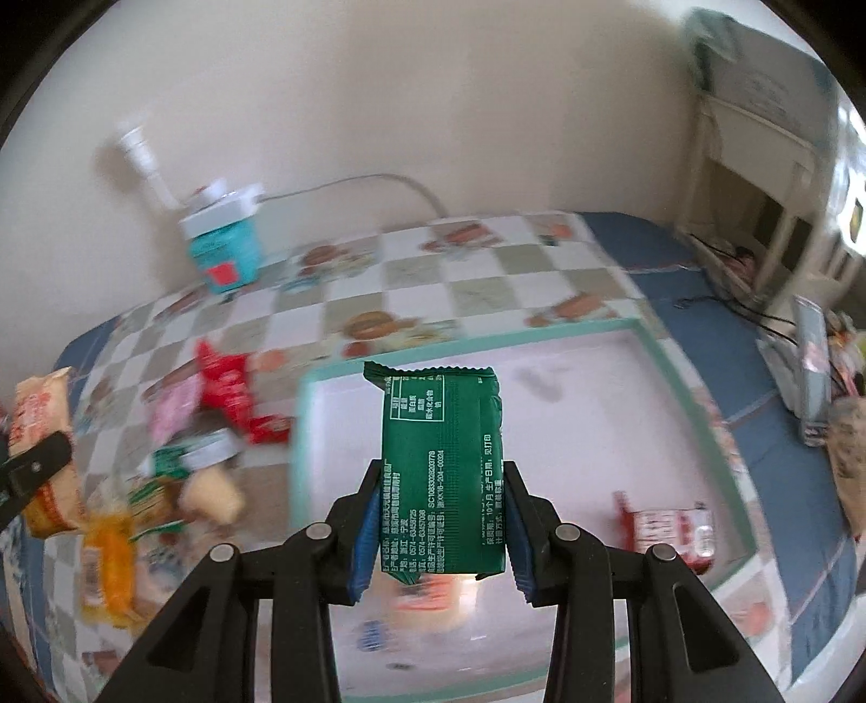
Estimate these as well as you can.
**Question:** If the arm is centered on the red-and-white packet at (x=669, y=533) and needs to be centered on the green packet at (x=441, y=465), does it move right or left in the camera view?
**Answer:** left

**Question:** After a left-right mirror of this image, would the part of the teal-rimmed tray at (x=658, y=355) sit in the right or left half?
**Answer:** left

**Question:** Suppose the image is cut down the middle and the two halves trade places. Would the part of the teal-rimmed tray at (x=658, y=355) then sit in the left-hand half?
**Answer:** yes

